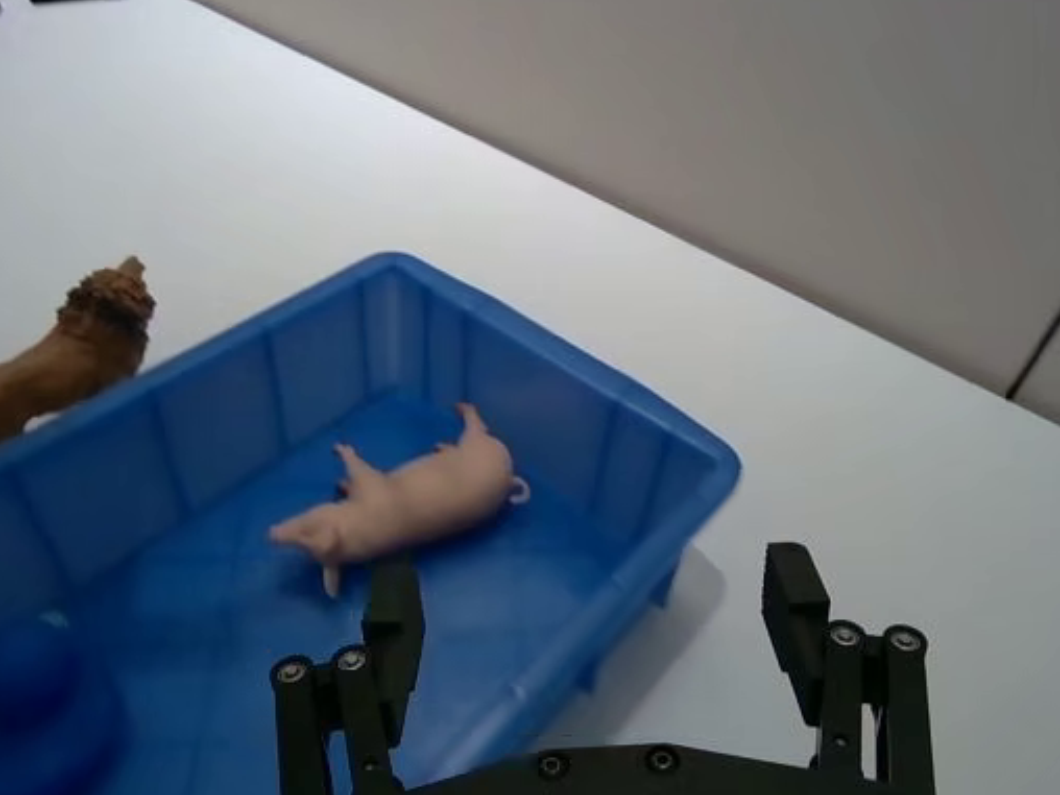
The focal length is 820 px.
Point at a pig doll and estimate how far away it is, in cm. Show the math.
Location: (443, 493)
Endpoints: (290, 543), (495, 440)
Apparent size = sqrt((495 - 290)^2 + (543 - 440)^2) = 229 px
True size: about 8.6 cm
Depth = focal length * true size / apparent size = 820 * 8.6 / 229 = 30.8 cm
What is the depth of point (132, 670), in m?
0.269
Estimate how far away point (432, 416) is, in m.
0.369
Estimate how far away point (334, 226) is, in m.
0.481
